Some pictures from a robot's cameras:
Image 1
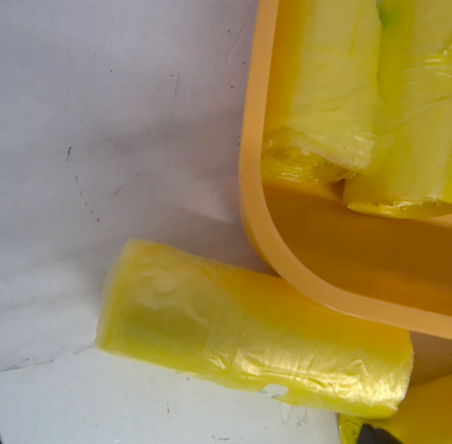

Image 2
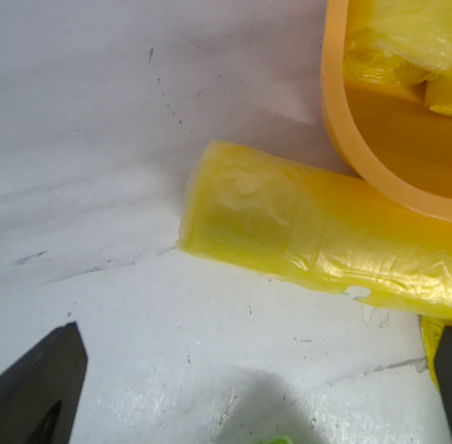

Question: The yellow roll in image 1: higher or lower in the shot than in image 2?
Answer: Lower.

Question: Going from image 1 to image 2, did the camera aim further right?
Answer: No.

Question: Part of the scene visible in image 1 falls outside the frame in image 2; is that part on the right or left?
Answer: Right.

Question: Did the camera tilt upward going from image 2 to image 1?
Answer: Yes.

